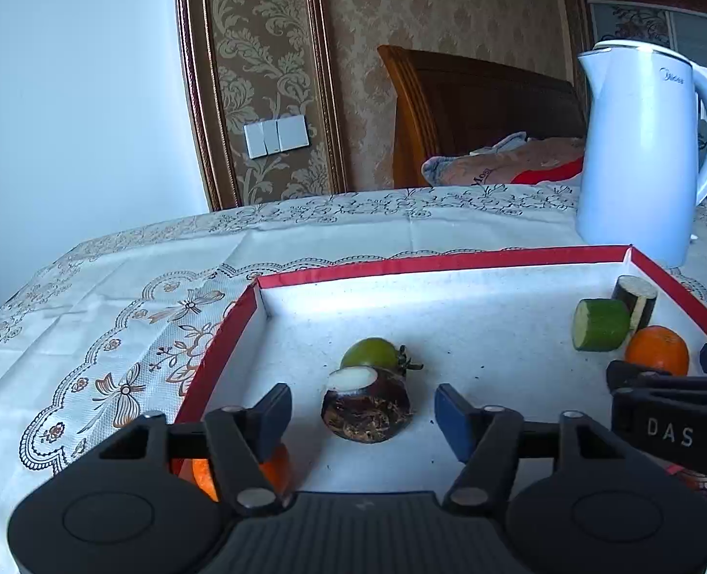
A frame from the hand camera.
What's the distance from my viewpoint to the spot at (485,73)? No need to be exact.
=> Roughly 1.30 m
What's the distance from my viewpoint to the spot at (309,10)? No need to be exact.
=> Roughly 0.81 m
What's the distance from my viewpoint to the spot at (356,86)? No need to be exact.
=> Roughly 1.05 m
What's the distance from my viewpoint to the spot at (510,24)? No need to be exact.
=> Roughly 1.44 m
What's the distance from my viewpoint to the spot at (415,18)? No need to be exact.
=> Roughly 1.09 m
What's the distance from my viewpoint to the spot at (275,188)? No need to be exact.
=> Roughly 0.95 m
